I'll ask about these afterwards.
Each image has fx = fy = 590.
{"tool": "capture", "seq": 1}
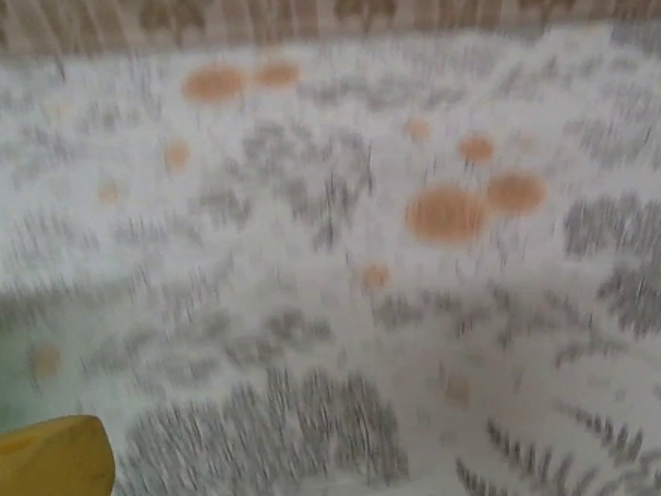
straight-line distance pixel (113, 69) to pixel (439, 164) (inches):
9.1
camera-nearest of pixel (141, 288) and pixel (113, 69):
pixel (141, 288)
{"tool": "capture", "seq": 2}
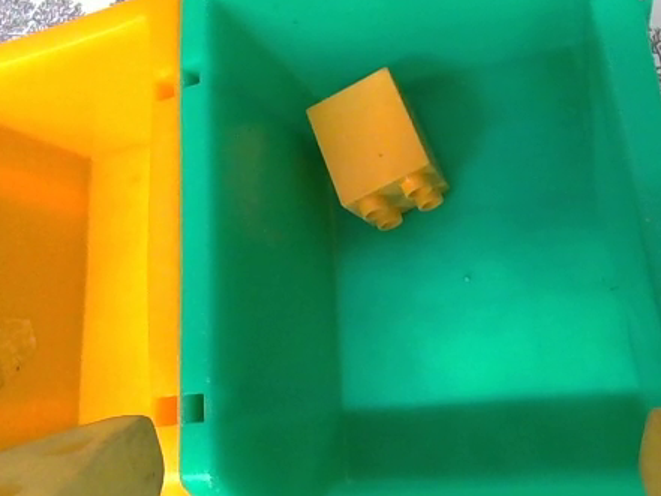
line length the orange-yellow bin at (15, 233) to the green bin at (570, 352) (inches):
8.4
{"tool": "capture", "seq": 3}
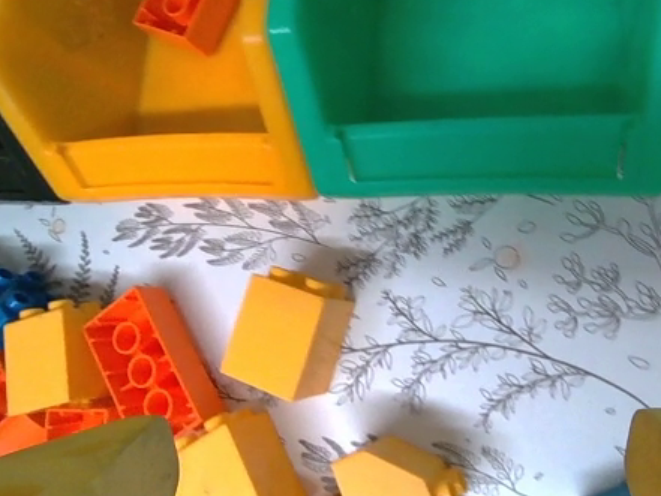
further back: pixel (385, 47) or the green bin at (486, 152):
pixel (385, 47)
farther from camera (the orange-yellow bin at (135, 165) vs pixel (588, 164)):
orange-yellow bin at (135, 165)
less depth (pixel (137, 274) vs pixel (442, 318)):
pixel (442, 318)
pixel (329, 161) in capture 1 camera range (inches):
13.0
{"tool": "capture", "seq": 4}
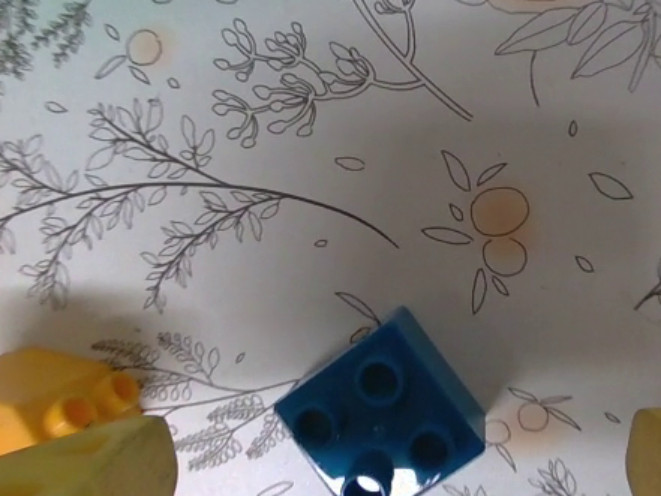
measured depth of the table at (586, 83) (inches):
4.7
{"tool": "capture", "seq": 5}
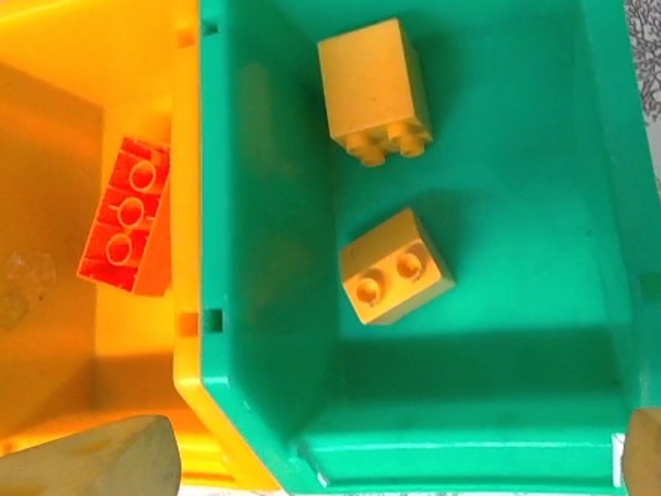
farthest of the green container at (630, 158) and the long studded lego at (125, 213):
long studded lego
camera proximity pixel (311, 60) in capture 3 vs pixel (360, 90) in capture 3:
pixel (311, 60) in capture 3
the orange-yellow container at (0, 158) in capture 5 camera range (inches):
9.6
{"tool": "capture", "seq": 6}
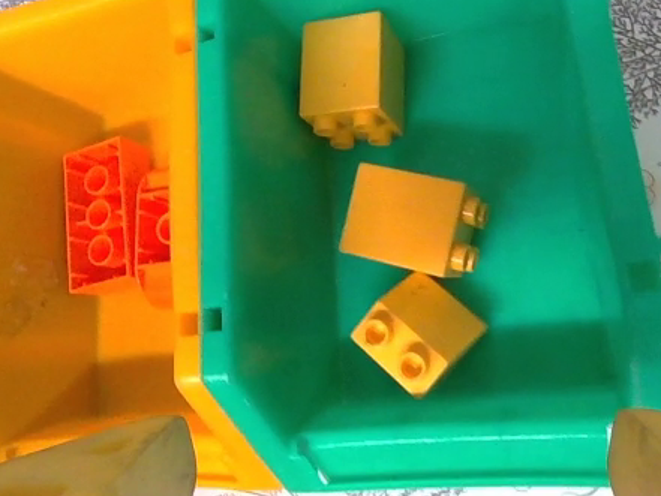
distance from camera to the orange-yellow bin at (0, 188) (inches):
9.7
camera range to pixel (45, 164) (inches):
10.5
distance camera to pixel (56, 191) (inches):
10.6
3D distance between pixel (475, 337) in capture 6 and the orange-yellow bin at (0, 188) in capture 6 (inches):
7.7
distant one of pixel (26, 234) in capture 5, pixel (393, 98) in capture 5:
pixel (26, 234) in capture 5
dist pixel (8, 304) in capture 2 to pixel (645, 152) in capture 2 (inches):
9.0
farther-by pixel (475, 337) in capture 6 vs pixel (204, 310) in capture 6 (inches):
1.2
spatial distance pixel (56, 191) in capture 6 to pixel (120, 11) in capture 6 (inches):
3.8
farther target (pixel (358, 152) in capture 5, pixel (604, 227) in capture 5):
pixel (358, 152) in capture 5
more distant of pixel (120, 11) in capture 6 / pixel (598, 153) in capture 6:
pixel (120, 11) in capture 6
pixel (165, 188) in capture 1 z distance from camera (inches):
12.8
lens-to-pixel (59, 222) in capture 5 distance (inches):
10.5
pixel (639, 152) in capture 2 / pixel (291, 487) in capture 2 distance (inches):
5.0
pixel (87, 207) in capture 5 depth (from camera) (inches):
11.1
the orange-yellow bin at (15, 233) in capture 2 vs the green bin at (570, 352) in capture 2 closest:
green bin
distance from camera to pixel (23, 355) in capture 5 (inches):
9.7
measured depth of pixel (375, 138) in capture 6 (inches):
8.9
